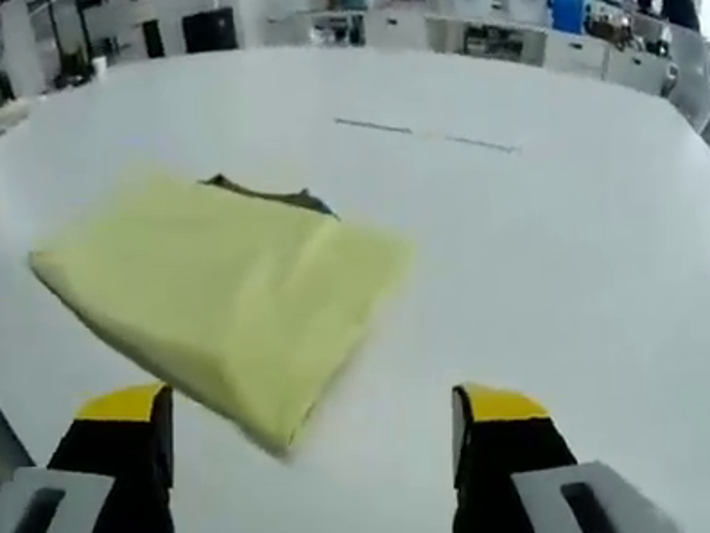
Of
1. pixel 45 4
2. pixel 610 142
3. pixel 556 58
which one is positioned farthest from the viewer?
pixel 45 4

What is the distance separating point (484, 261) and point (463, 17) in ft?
7.441

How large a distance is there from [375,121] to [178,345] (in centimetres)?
45.0

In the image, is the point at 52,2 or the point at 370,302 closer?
the point at 370,302

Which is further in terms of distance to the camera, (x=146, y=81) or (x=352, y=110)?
(x=146, y=81)

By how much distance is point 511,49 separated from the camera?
3883 mm

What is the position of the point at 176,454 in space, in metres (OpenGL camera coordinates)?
(-0.105, -0.120, -0.196)

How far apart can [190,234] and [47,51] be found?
6.399 meters

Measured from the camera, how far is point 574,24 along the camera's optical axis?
1.673 metres

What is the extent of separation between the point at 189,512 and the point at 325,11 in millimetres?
2773

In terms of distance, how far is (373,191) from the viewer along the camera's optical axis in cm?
40.9

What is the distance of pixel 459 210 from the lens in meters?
0.375

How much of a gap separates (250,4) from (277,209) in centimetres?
287.5

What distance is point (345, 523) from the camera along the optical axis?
0.561 ft

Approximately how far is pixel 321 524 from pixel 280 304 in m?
0.160

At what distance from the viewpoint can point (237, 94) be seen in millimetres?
732

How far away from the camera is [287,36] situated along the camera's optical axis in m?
2.821

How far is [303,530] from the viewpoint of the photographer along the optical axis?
16.7 centimetres

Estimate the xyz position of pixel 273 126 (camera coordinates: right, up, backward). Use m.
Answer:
(-0.128, 0.223, -0.568)

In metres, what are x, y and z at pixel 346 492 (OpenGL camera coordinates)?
(-0.001, -0.126, -0.185)

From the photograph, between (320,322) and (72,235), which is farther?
(72,235)

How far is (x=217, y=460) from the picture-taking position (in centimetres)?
19.6

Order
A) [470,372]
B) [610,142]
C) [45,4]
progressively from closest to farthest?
[470,372]
[610,142]
[45,4]
